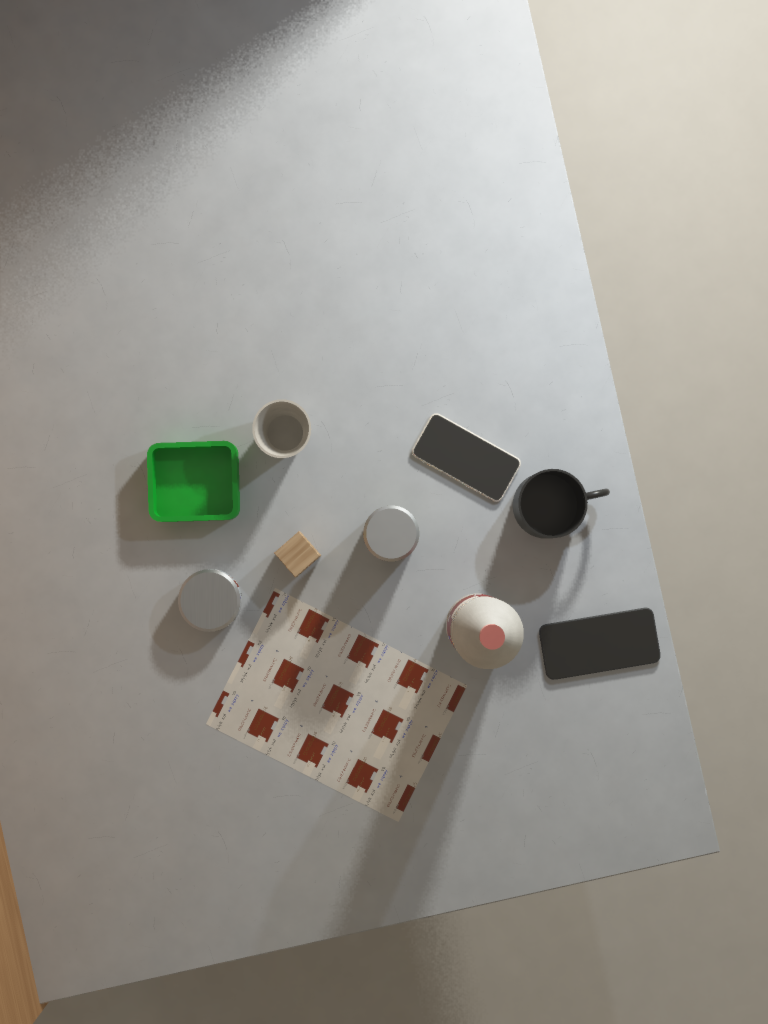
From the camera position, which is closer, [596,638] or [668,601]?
[596,638]

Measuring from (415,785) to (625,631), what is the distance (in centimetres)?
35.8

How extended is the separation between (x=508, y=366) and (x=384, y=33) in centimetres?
49.5

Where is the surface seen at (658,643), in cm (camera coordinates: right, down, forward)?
(37.7, 18.1, 228.5)

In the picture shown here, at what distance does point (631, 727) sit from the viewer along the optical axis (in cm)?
229.0

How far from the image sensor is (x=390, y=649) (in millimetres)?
2292

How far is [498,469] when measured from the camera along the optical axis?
7.512 feet

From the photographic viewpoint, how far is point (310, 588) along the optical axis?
2294 millimetres

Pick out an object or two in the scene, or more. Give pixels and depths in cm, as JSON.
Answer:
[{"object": "can", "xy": [209, 600], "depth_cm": 225.8}, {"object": "phone", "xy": [466, 457], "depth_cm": 229.0}]

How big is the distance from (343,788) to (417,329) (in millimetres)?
641

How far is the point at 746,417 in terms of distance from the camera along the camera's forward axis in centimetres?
293.8

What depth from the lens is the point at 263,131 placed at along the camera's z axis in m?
2.31

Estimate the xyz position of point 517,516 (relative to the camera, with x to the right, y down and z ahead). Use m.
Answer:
(0.181, 0.006, 2.249)

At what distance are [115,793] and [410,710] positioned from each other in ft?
1.38

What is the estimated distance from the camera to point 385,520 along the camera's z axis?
218.6 centimetres

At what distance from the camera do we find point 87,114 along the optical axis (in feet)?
7.58

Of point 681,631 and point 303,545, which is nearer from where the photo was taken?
point 303,545
